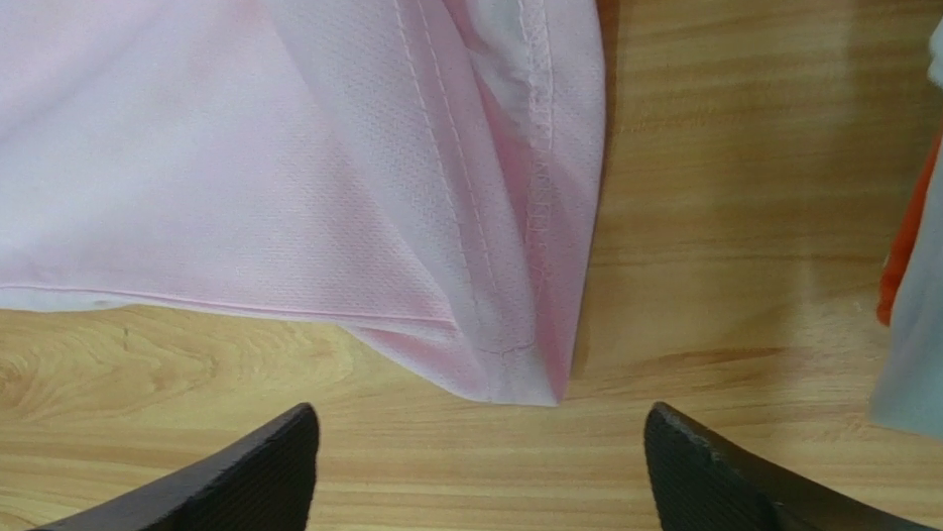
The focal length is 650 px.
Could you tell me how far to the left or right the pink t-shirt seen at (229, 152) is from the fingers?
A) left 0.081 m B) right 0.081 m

A

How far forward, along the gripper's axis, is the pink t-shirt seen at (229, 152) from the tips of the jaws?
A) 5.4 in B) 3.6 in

B

